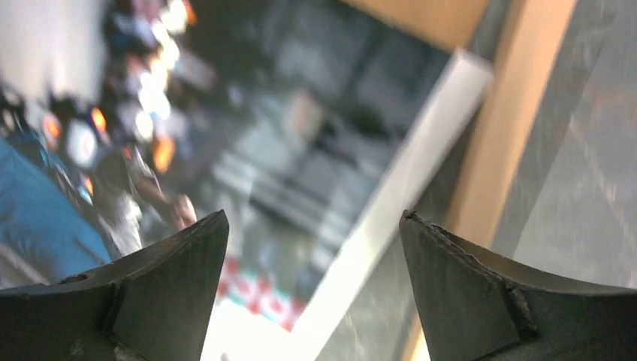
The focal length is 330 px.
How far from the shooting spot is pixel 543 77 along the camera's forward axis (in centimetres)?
12.9

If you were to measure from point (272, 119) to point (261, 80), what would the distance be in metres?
0.019

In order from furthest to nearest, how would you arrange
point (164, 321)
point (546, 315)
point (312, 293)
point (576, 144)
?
point (312, 293), point (576, 144), point (164, 321), point (546, 315)

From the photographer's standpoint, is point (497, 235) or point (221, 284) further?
point (221, 284)

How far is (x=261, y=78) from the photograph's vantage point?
15.4 centimetres

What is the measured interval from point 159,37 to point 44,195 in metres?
0.133

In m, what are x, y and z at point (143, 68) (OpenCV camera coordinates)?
(-0.089, -0.059, 0.167)

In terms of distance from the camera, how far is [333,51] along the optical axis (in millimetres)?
144

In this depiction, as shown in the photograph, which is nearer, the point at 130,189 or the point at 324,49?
the point at 324,49

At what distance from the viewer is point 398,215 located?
15.7 centimetres

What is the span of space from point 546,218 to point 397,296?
78 millimetres

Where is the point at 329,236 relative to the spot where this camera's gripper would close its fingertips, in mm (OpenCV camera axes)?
(8, 11, 17)

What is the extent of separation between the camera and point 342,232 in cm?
16.5

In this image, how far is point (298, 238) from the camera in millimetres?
171

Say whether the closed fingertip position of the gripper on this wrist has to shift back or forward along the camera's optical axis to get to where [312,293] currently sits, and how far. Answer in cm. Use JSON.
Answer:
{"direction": "forward", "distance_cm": 2.8}

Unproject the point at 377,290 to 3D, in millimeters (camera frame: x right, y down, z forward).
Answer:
(32, 57, 169)

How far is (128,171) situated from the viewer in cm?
18.5

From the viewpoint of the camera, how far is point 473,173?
144 millimetres

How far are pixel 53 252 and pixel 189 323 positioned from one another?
0.175 m

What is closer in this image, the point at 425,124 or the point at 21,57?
the point at 425,124

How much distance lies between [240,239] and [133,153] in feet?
0.253

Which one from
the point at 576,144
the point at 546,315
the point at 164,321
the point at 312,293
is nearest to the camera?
the point at 546,315

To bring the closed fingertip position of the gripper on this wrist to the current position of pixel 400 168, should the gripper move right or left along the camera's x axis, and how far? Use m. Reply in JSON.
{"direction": "right", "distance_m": 0.040}

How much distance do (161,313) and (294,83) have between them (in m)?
0.108

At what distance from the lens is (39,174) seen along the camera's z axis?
20.3 cm

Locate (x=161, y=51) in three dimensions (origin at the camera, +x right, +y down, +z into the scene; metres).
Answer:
(-0.078, -0.066, 0.163)

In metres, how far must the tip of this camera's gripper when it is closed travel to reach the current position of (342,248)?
0.029
